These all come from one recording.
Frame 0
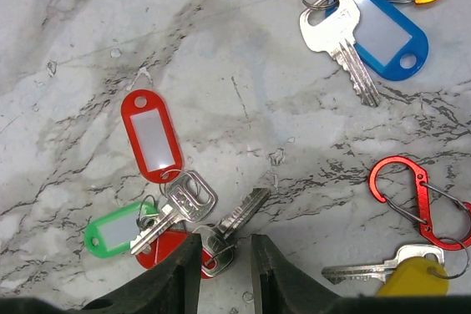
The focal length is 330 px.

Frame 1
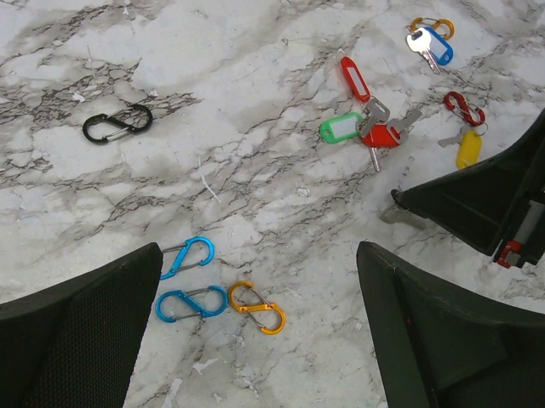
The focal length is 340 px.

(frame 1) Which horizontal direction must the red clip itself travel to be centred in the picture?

left

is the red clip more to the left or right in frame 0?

right

